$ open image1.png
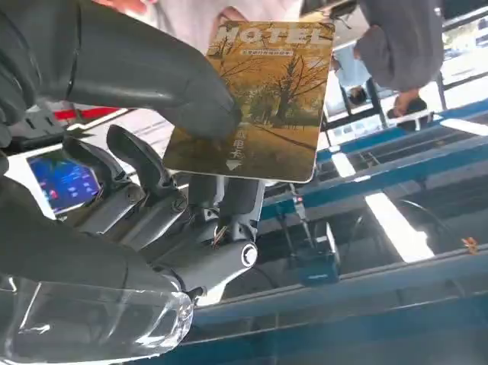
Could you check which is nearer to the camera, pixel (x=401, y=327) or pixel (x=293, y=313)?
pixel (x=401, y=327)
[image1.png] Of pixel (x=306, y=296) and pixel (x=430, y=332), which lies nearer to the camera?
pixel (x=430, y=332)
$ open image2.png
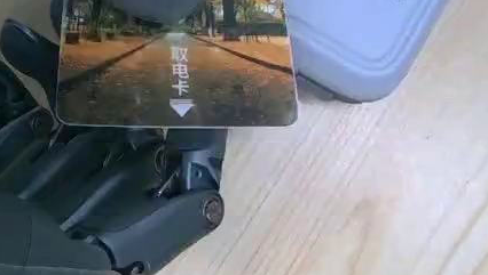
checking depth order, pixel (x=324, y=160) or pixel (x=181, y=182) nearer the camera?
pixel (x=181, y=182)
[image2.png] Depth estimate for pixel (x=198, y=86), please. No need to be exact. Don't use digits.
eleven centimetres
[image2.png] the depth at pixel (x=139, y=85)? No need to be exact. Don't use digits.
eleven centimetres
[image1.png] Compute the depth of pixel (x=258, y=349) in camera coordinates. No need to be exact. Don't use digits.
two hundred nineteen centimetres
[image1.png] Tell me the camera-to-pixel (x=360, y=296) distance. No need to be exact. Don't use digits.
two hundred thirty centimetres
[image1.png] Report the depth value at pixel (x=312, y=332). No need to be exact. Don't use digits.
two hundred ten centimetres
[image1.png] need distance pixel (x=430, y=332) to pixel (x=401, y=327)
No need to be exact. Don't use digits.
seventeen centimetres
